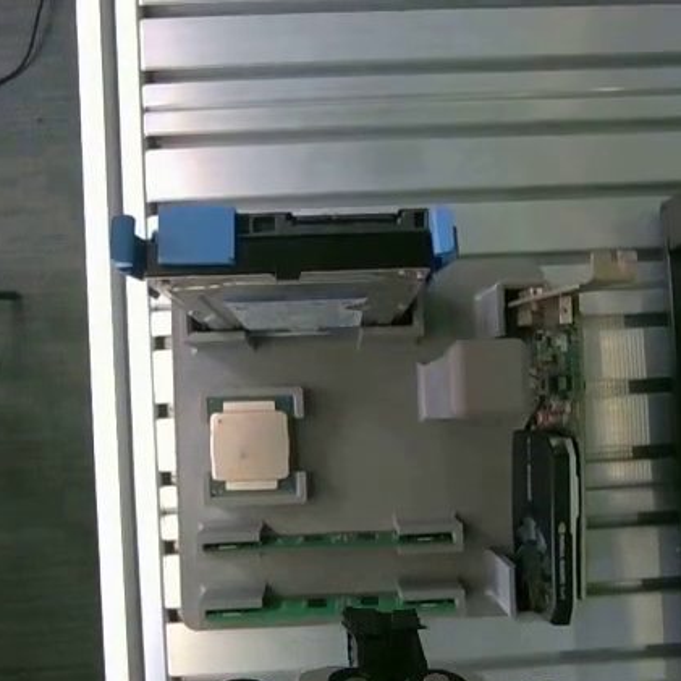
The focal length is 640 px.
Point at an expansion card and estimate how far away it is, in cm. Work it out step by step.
Pixel: (547, 520)
Endpoints: (547, 300), (549, 620)
Apparent size = sqrt((549 - 547)^2 + (620 - 300)^2) = 320 px
Real size: about 15.4 cm
Depth = focal length * real size / apparent size = 640 * 15.4 / 320 = 30.8 cm
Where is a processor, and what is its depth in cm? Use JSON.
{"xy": [254, 442], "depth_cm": 35.2}
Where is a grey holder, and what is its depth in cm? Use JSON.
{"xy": [371, 469], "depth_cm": 36.7}
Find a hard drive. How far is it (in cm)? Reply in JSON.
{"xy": [288, 267], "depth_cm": 22.2}
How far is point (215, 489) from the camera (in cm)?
35.5
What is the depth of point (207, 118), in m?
0.38
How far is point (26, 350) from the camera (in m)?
1.21
